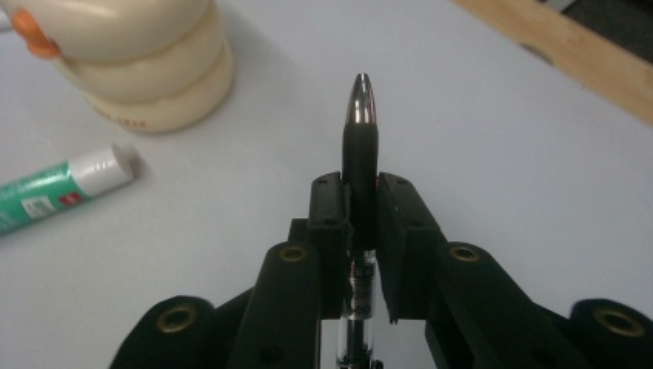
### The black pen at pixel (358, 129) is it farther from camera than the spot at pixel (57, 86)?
no

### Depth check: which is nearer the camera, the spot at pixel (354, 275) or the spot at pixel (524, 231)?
spot at pixel (354, 275)

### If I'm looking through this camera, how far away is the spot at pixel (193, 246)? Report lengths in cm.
20.3

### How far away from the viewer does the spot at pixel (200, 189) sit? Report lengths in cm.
21.9

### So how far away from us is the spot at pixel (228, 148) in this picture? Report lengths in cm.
23.3

